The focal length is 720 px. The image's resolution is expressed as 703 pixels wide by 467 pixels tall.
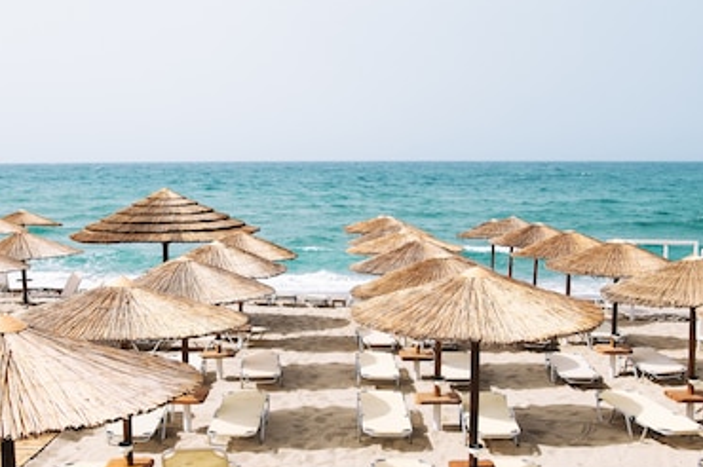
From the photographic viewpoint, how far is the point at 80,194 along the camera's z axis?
211 ft

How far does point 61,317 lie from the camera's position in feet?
19.7

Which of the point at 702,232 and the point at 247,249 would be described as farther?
the point at 702,232

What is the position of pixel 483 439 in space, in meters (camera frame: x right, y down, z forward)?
(1.48, 2.33, 8.08)

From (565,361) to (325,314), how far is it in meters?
6.66

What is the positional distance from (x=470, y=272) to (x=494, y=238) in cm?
1074

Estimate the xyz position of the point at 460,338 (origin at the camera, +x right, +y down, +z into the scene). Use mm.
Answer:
(842, 823, 5596)

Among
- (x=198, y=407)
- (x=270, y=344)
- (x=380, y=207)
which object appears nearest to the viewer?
(x=198, y=407)

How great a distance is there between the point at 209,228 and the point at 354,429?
3072 mm

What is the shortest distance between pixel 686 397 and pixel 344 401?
418 centimetres

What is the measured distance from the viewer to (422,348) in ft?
39.9

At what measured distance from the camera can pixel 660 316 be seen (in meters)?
15.8

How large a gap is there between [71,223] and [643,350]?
40338 millimetres

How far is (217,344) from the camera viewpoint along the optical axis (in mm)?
11507

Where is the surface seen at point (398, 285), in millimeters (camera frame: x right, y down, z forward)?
(529, 610, 8315)

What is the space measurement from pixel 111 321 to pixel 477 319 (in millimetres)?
3015

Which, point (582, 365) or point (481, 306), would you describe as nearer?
point (481, 306)

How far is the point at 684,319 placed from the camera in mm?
15291

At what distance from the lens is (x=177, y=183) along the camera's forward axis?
76371 millimetres

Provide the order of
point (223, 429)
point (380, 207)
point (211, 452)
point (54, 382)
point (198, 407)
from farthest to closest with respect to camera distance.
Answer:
point (380, 207) → point (198, 407) → point (223, 429) → point (211, 452) → point (54, 382)

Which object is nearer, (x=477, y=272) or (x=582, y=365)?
(x=477, y=272)

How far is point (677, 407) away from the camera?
942cm

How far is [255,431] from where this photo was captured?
784cm
